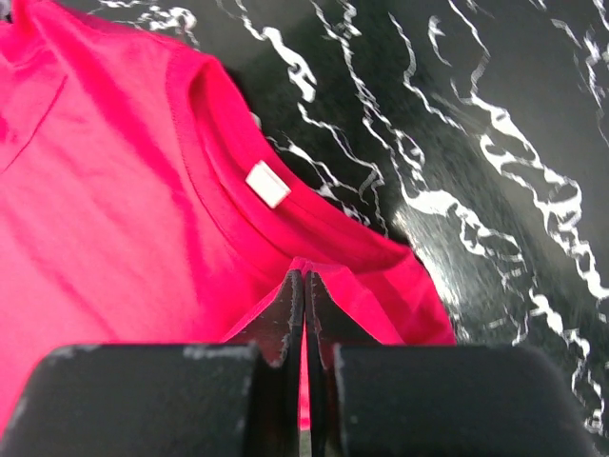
Of the pair the bright pink-red t-shirt located at (138, 238) and the white tag located at (267, 185), the one farther out is the bright pink-red t-shirt.
Side to side, the width of the white tag located at (267, 185) is about 3 centimetres.
